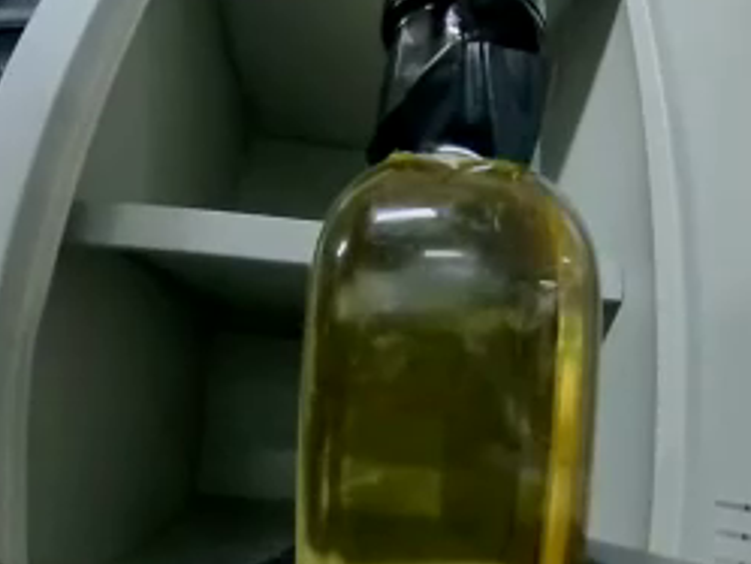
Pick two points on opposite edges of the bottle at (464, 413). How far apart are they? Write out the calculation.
Actual size ≈ 4.2 cm
Edges: (303, 403), (592, 422)
Size in the image = √((592 - 303)² + (422 - 403)²) = 290 px
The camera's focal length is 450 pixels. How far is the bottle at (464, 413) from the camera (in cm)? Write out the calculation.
Depth = focal length · actual size / size in the image = 450 · 4.2 / 290 = 6.5 cm
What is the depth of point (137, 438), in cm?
28.6
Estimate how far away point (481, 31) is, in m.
0.076
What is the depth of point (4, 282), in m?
0.120
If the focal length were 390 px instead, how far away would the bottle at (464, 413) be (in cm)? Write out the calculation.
Depth = focal length · actual size / size in the image = 390 · 4.2 / 290 = 5.6 cm
